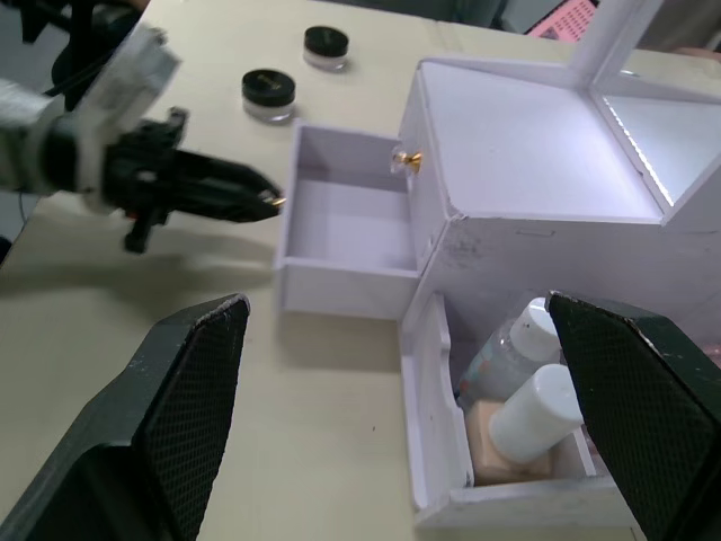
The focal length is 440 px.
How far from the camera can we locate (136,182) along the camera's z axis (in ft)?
0.86

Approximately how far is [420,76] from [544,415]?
9.16 inches

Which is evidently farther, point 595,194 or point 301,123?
point 301,123

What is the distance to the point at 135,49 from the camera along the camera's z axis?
220 millimetres

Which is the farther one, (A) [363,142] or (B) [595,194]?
(A) [363,142]

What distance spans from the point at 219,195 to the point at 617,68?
0.30 metres

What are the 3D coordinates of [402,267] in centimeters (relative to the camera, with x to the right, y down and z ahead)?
(2.9, 0.0, 32.1)

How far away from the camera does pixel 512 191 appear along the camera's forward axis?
228mm

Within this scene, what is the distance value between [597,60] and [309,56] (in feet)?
1.06

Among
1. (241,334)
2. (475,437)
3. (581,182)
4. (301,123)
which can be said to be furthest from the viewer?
(301,123)

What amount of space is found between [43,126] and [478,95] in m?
0.27

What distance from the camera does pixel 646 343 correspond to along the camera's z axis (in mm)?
70

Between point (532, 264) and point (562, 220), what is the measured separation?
0.101 feet

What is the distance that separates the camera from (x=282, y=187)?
378mm

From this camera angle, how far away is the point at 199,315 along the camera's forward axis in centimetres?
7.9

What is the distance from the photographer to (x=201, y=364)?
7.3 centimetres

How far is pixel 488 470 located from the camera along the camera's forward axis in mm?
190

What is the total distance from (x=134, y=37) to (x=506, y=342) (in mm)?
238

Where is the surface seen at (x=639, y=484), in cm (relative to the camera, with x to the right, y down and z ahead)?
(4.5, 3.6, 7.1)

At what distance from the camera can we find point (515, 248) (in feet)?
0.74

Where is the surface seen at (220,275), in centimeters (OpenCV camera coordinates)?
(-10.1, 0.6, 31.1)

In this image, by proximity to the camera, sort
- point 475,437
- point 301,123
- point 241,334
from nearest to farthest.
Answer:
point 241,334
point 475,437
point 301,123
